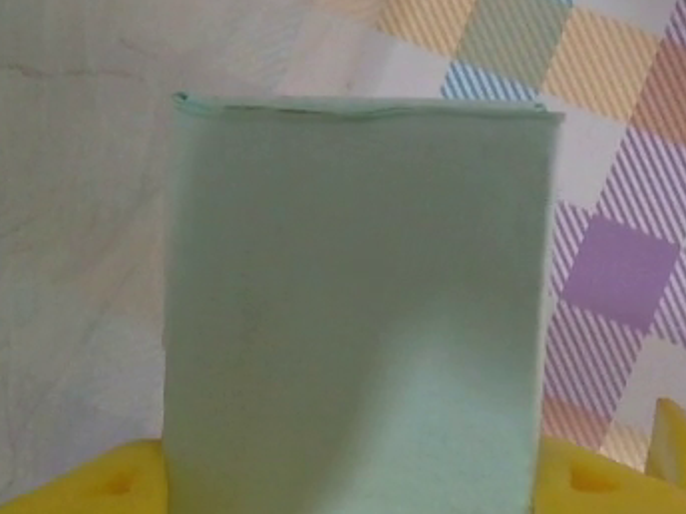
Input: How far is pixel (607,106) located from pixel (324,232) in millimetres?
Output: 713 millimeters
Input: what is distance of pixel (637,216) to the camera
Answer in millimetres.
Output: 735 millimeters
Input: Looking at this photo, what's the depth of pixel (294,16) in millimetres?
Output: 318 millimeters
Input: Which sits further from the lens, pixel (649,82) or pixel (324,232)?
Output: pixel (649,82)
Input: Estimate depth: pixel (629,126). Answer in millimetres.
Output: 729 millimeters
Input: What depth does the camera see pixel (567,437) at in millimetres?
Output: 757 millimeters
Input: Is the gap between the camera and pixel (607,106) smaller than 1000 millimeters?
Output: yes
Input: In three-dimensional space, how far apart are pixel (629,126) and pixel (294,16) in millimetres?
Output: 503 millimeters
